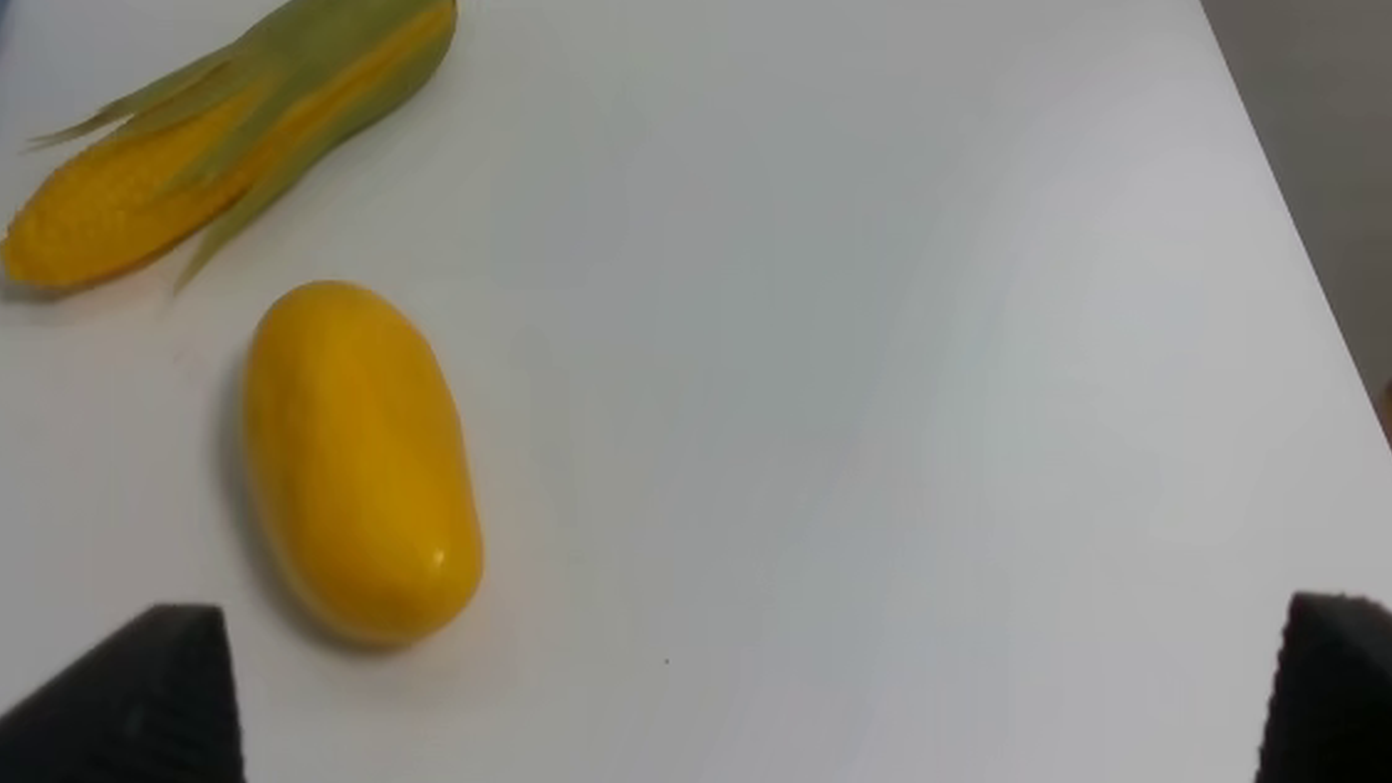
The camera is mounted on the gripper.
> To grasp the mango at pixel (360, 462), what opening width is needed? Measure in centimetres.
It's about 5.9 centimetres across.
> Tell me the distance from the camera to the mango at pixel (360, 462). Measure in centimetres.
38.1 centimetres from the camera.
